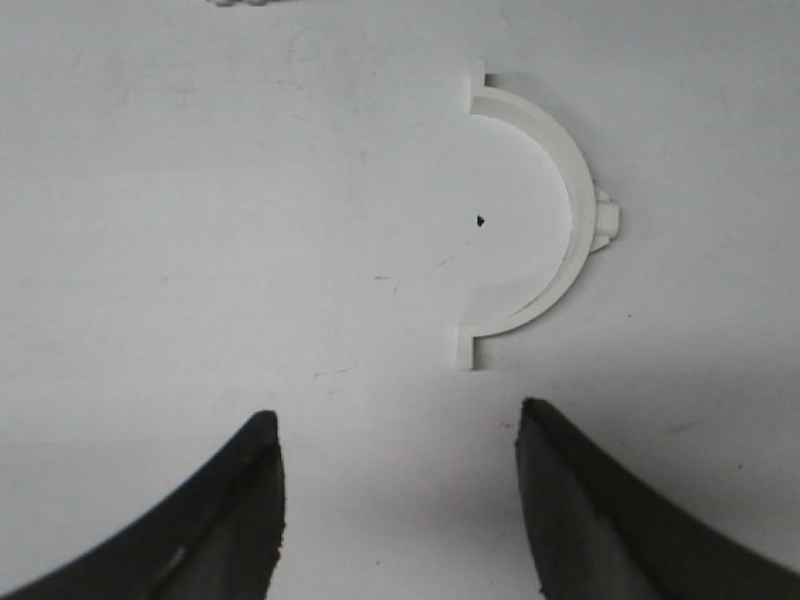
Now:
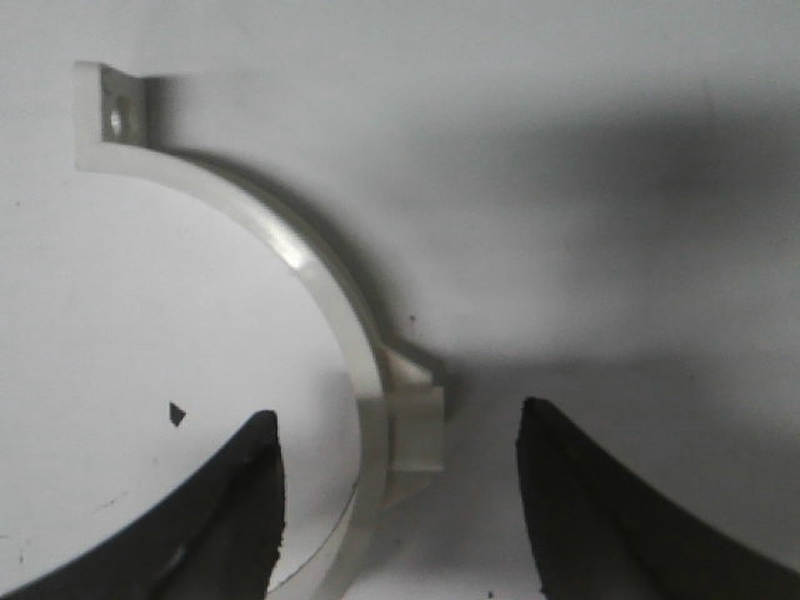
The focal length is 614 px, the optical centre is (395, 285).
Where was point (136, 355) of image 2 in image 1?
[465, 192]
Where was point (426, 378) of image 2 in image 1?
[609, 202]
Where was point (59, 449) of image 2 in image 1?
[422, 234]
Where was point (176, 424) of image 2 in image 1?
[480, 225]
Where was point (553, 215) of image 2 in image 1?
[663, 144]
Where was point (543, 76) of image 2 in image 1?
[659, 86]
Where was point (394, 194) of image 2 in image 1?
[591, 129]
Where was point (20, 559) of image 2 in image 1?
[394, 290]
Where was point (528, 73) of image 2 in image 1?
[652, 84]
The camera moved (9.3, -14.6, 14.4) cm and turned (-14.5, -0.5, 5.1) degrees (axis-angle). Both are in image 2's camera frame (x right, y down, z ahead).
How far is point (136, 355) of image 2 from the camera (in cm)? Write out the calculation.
Match in image 1: (465, 192)
Lens distortion: small
Without the rotation = (465, 192) rotated by (14.5, 0.5, -5.1) degrees = (460, 16)
Disparity in y = 16 - 355 = -339 px
Pixels from centre = 16 - 285 = -269 px
Depth = (focal length · move down - pixels from centre · move ahead) / disparity = (614 · (-14.6) - (-269) · 14.4) / (-339) = (-8964.4 - (-3873.6)) / (-339) = -5090.8 / (-339) = 15.0 cm
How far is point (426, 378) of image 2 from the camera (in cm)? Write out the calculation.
Match in image 1: (609, 202)
Lens distortion: small
Without the rotation = (609, 202) rotated by (14.5, 0.5, -5.1) degrees = (615, 13)
Disparity in y = 13 - 378 = -365 px
Pixels from centre = 13 - 285 = -272 px
Depth = (focal length · move down - pixels from centre · move ahead) / disparity = (614 · (-14.6) - (-272) · 14.4) / (-365) = (-8964.4 - (-3916.8)) / (-365) = -5047.6 / (-365) = 13.8 cm
